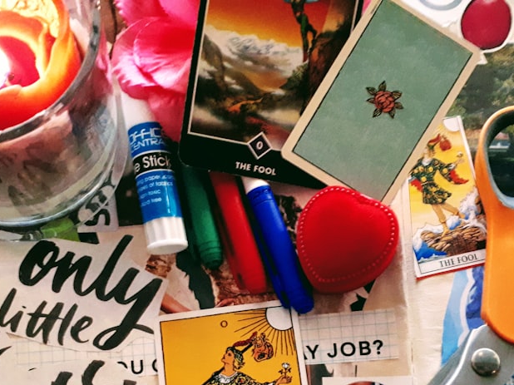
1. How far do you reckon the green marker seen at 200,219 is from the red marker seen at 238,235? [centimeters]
That's roughly 1.9 cm.
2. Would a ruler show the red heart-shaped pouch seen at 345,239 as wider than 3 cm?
yes
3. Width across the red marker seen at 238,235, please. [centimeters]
1.5 cm or so.
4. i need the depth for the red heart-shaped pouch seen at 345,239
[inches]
16.5 in from the camera.
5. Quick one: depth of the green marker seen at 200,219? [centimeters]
The green marker seen at 200,219 sits about 43.1 cm away.
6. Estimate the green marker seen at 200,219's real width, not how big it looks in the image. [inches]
Close to 0.5 in.
